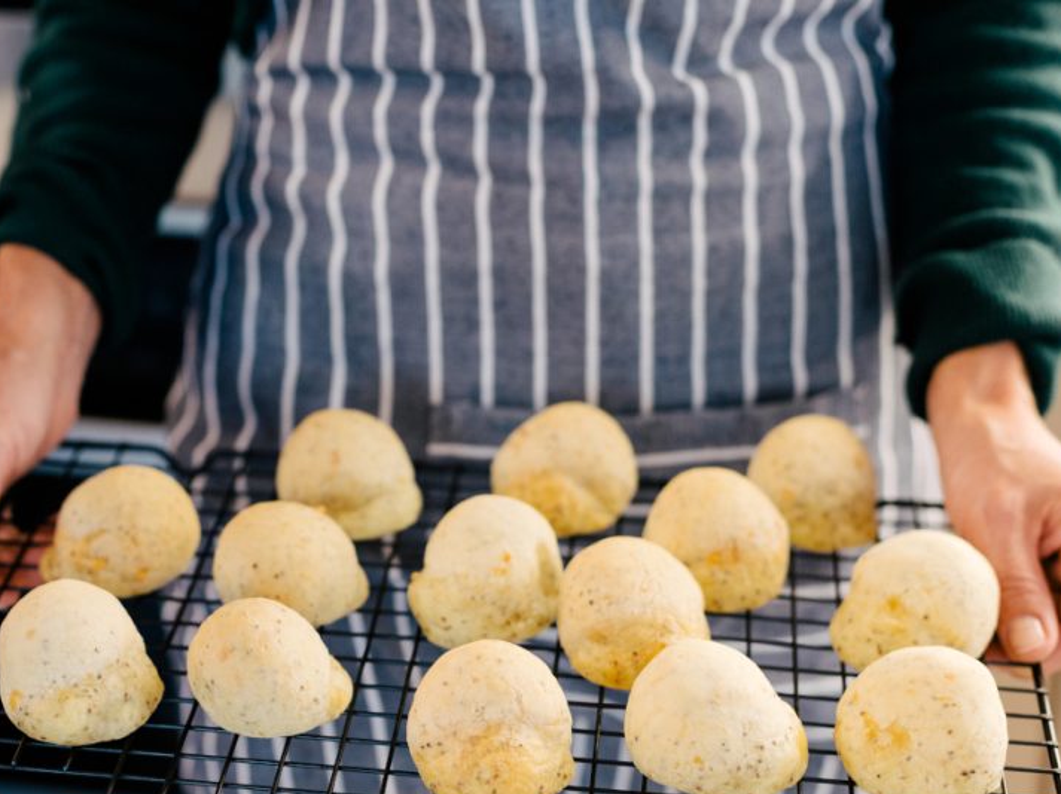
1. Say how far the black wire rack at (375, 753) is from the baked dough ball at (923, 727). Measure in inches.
~8.4 inches
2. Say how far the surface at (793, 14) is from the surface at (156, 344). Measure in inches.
~15.6 inches
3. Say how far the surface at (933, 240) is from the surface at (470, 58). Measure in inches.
~7.3 inches
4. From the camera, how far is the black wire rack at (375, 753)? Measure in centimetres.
~86.6 centimetres
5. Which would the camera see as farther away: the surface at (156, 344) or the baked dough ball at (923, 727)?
the surface at (156, 344)
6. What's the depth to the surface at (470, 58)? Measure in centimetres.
~89.1 centimetres
